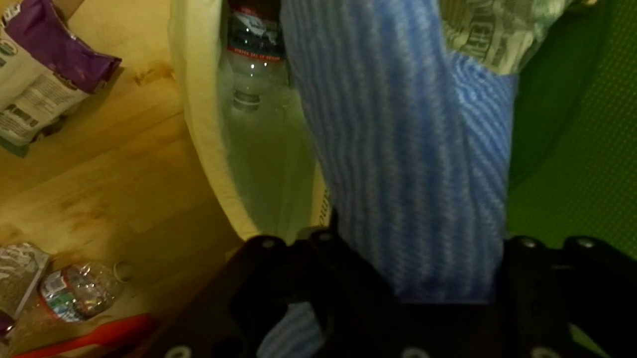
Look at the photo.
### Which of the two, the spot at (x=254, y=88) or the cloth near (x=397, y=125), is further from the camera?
The spot at (x=254, y=88).

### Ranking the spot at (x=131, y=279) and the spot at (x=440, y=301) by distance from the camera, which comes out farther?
The spot at (x=131, y=279).

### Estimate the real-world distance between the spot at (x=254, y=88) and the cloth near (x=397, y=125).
About 28.0 cm.

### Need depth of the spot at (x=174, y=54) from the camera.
About 19.4 cm.

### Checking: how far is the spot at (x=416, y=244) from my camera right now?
About 10.4 cm.

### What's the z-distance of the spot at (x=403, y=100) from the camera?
About 9.8 cm.

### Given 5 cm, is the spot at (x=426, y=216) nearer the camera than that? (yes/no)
No.

